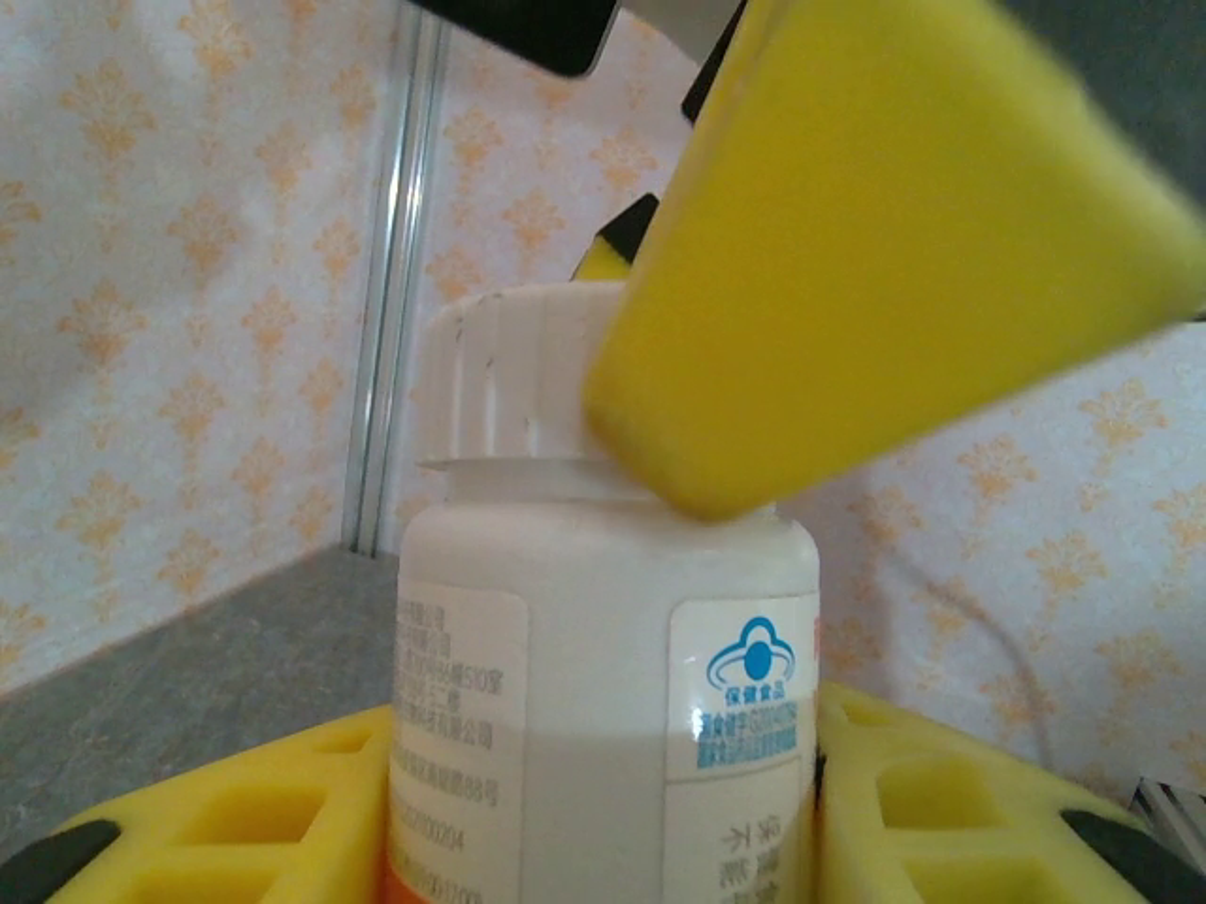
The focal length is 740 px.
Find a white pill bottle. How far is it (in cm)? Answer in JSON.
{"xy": [566, 660], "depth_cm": 6.1}
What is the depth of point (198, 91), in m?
0.47
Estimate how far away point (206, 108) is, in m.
0.48
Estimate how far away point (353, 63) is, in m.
0.60
